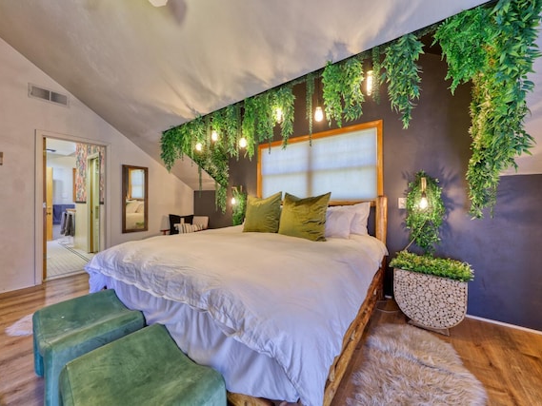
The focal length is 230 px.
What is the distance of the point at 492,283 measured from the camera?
2175mm

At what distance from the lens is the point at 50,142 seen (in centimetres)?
545

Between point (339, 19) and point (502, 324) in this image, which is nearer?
point (339, 19)

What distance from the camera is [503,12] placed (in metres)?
1.31

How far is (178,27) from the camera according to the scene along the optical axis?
6.62 feet

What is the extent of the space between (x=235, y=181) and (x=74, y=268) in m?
3.12

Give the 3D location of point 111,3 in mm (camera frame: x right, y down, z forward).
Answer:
(-1400, -1762, 1992)

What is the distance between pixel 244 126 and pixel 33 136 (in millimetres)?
2963

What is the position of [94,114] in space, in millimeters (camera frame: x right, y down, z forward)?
(-2925, -1471, 3758)

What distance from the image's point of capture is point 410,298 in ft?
6.80

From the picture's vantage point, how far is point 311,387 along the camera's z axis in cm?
83

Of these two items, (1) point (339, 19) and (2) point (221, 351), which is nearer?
(2) point (221, 351)

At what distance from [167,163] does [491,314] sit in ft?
15.2

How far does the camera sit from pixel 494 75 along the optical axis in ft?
4.74

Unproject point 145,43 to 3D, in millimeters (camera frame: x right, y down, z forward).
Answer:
(-1262, -1608, 2272)

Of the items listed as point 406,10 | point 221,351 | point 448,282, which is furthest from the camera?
point 448,282

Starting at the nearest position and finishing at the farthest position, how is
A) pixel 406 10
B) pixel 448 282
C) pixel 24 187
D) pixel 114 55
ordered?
pixel 406 10, pixel 448 282, pixel 114 55, pixel 24 187

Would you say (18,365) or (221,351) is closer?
(221,351)

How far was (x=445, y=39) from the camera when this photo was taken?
157cm

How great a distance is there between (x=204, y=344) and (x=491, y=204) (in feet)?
8.45

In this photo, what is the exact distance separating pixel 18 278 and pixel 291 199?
3785 millimetres

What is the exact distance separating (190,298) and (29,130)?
3806mm

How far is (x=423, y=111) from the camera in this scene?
244 cm
